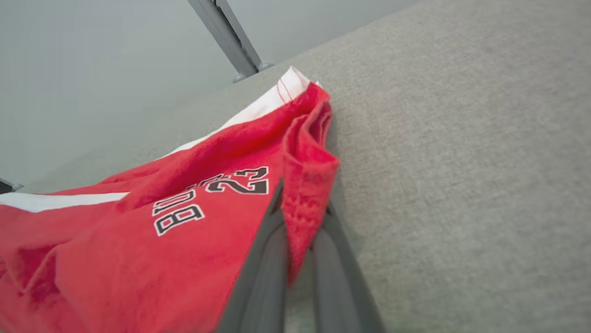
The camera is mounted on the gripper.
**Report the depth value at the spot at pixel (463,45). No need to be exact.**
Estimated at 171 mm.

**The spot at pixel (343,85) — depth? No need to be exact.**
197 mm from the camera.

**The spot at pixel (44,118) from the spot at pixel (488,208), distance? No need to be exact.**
Just about 953 mm.

